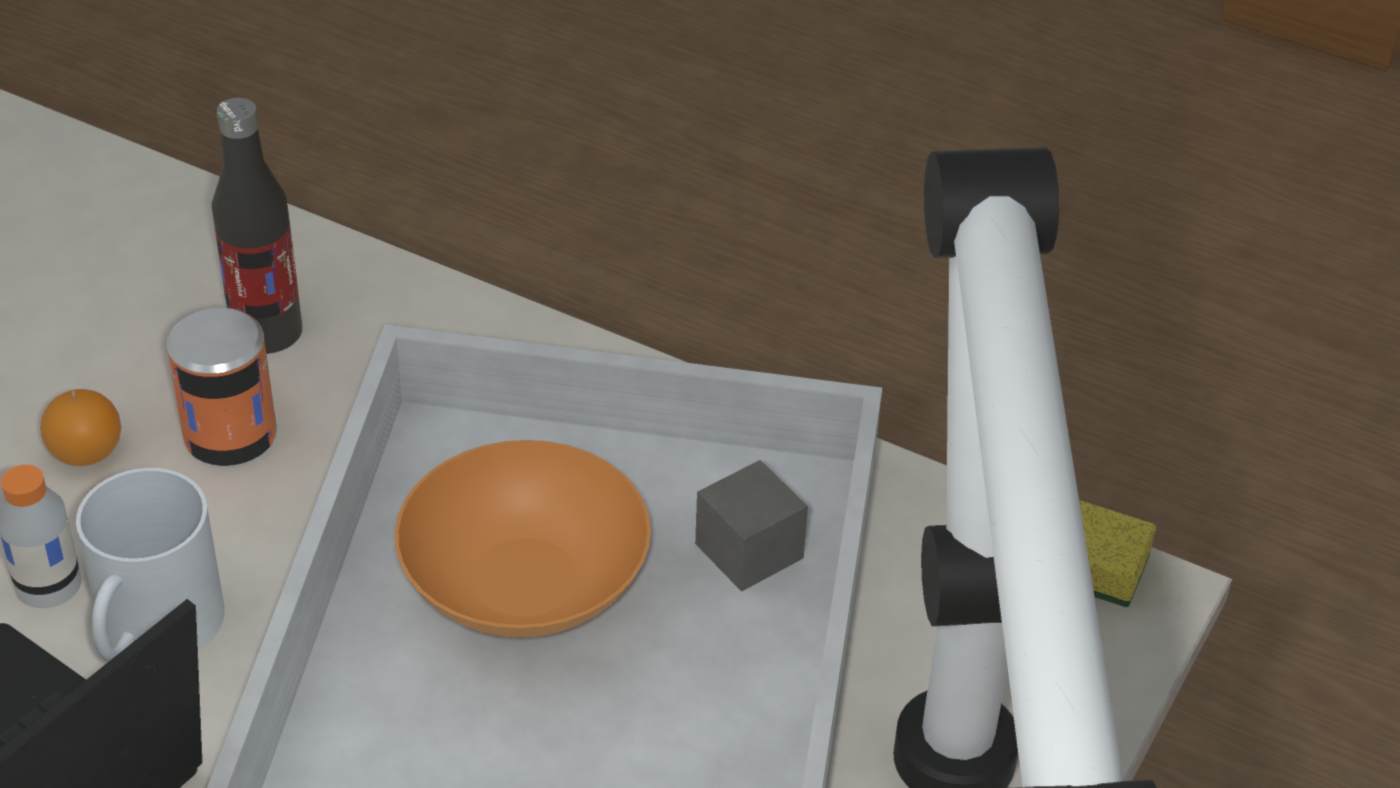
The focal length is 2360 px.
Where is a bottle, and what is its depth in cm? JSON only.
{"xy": [254, 231], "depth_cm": 187.7}
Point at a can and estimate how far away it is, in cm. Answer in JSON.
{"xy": [222, 386], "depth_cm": 180.8}
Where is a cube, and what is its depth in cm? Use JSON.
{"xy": [750, 525], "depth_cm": 175.6}
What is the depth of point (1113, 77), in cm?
350.9
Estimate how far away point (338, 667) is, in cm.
172.5
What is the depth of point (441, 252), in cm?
318.2
